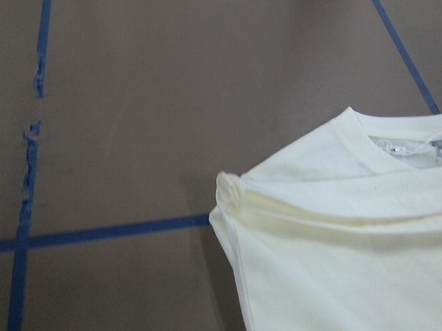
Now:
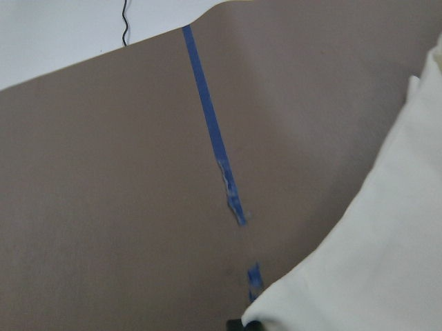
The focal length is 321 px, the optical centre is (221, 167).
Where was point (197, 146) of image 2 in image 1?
[24, 36]
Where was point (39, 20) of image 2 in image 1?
out of view
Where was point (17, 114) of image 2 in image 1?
out of view
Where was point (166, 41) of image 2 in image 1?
out of view
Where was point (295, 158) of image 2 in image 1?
[98, 60]
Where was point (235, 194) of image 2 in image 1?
[41, 78]
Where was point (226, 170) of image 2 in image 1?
[41, 58]
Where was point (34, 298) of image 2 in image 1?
out of view
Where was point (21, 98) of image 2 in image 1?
out of view
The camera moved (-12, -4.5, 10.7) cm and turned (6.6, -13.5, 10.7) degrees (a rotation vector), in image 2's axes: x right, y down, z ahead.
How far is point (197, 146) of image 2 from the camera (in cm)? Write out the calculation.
In image 1: (24, 36)
Lens distortion: small
Corrected for the turn = (24, 36) rotated by (-6.6, 13.5, -10.7) degrees = (106, 115)
Disparity in x = 106 - 197 = -91 px
Pixels from centre = 106 - 221 = -115 px
Depth = (focal length * move right - pixels from centre * move ahead) / disparity = (321 * (-12) - (-115) * 10.7) / (-91) = (-3852 - (-1230.5)) / (-91) = -2621.5 / (-91) = 28.8 cm
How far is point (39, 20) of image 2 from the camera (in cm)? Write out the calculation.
In image 1: out of view, so can't triangulate
Estimated depth ≈ 69.6 cm
